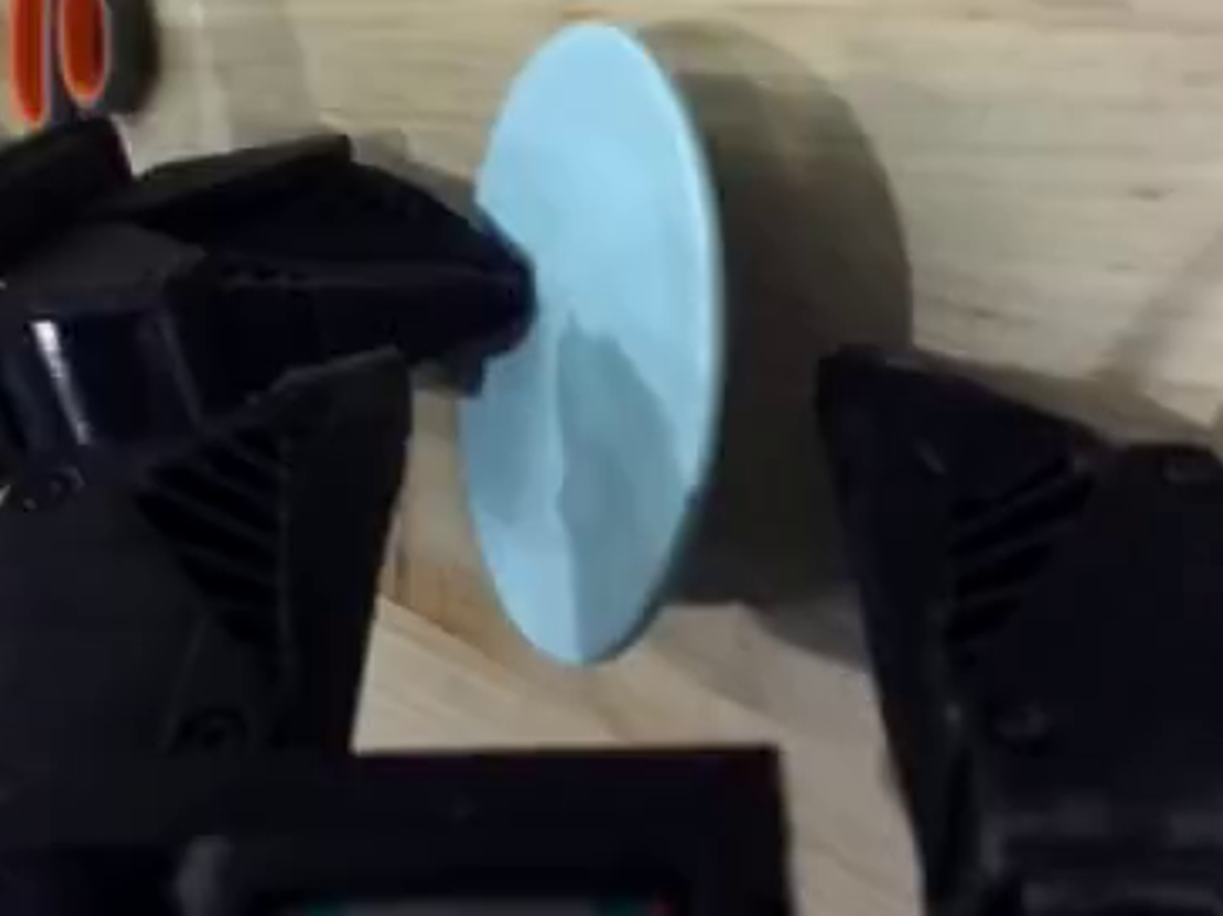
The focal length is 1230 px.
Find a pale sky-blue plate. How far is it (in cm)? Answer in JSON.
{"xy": [594, 409], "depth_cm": 21.6}
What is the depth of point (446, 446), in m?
0.29
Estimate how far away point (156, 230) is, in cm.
25.5
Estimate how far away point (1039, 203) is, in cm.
18.8
